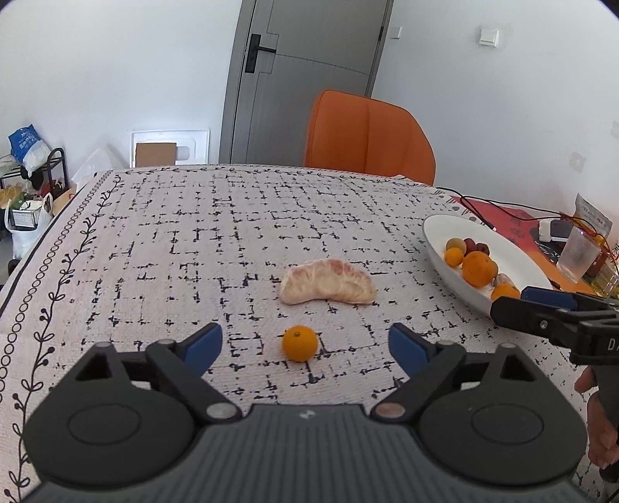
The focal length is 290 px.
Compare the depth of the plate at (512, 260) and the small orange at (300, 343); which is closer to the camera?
small orange

